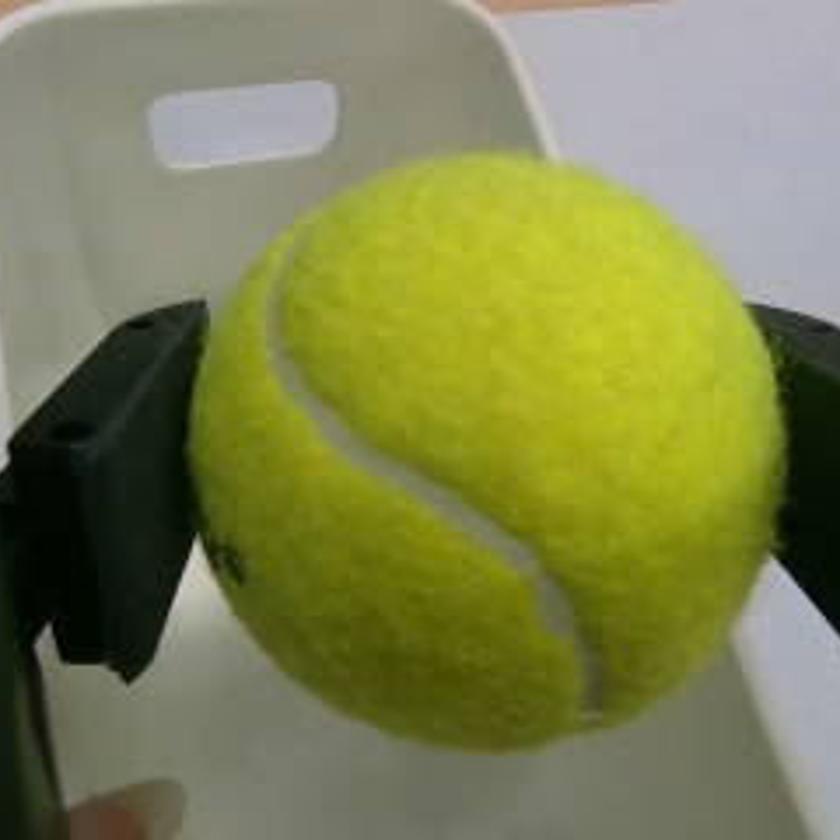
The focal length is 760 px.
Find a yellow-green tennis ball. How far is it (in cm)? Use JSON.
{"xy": [484, 446], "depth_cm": 5.4}
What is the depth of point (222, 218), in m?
0.189
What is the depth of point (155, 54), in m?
0.148
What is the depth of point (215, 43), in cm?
14.9
